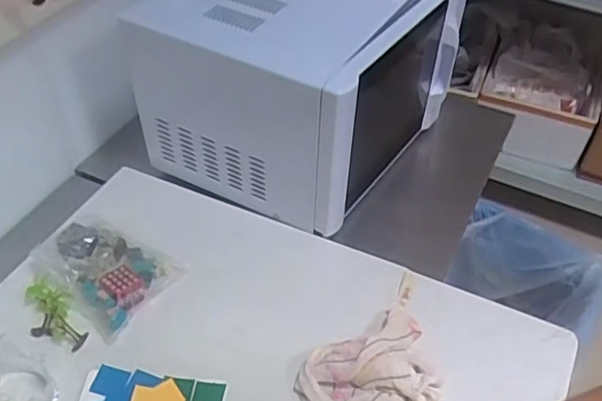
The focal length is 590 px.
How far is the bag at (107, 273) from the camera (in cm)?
77.1
